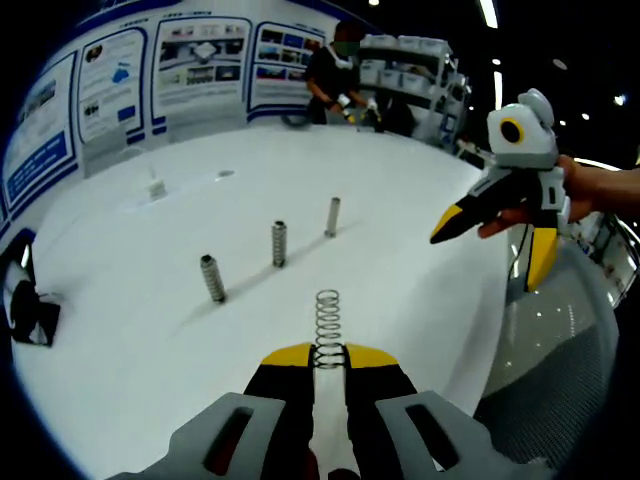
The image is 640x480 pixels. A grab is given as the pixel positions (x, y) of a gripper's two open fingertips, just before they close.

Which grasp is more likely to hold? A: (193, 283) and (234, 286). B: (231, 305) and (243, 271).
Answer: A

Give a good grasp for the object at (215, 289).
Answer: [[206, 299], [222, 267]]

